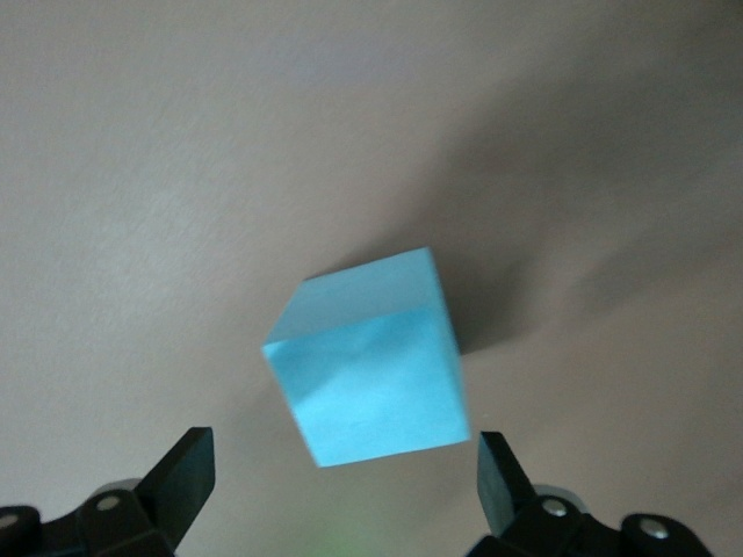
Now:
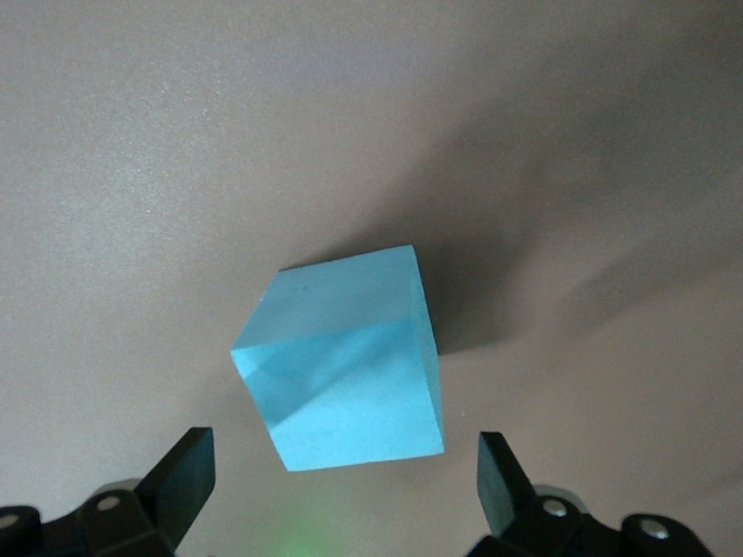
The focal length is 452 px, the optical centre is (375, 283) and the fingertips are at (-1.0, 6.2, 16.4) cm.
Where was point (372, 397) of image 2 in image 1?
[394, 386]
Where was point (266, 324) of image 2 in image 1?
[293, 322]
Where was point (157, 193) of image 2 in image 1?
[188, 215]
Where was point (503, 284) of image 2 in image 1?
[515, 280]
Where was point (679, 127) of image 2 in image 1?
[666, 122]
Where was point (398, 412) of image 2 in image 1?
[420, 400]
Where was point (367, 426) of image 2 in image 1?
[391, 416]
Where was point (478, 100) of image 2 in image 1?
[480, 105]
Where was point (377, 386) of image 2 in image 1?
[399, 375]
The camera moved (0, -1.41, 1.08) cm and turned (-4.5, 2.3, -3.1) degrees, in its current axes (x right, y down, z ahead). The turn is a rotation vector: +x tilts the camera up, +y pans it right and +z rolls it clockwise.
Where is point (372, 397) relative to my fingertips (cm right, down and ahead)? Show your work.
Match in image 1: (394, 386)
Lens distortion: small
Without the rotation = (394, 386) rotated by (4.5, -2.3, 3.1) degrees = (371, 350)
Disparity in y = 350 - 397 = -47 px
Pixels from centre = 350 - 283 = 67 px
Depth = (focal length · move down - pixels from centre · move ahead) / disparity = (452 · (-1.41) - 67 · 1.08) / (-47) = (-637.32 - 72.36) / (-47) = -709.68 / (-47) = 15.1 cm
Right of the camera = (x - centre x) · depth / focal length = (372 - 375) · 15.1 / 452 = -0.1 cm
Down from the camera = (y - centre y) · depth / focal length = (397 - 283) · 15.1 / 452 = 3.8 cm
Offset = (right, down, depth) - fingertips = (-0.1, 3.8, 15.1) - (-1.0, 6.2, 16.4) = (0.9, -2.4, -1.3) cm
Between the fingers? no
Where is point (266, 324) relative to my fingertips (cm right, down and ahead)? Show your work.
Match in image 1: (293, 322)
Lens distortion: small
Without the rotation = (293, 322) rotated by (4.5, -2.3, 3.1) degrees = (273, 282)
Disparity in y = 282 - 324 = -42 px
Pixels from centre = 282 - 283 = -1 px
Depth = (focal length · move down - pixels from centre · move ahead) / disparity = (452 · (-1.41) - (-1) · 1.08) / (-42) = (-637.32 - (-1.08)) / (-42) = -636.24 / (-42) = 15.1 cm
Right of the camera = (x - centre x) · depth / focal length = (266 - 375) · 15.1 / 452 = -3.6 cm
Down from the camera = (y - centre y) · depth / focal length = (324 - 283) · 15.1 / 452 = 1.4 cm
Offset = (right, down, depth) - fingertips = (-3.6, 1.4, 15.1) - (-1.0, 6.2, 16.4) = (-2.6, -4.8, -1.3) cm
Between the fingers? no
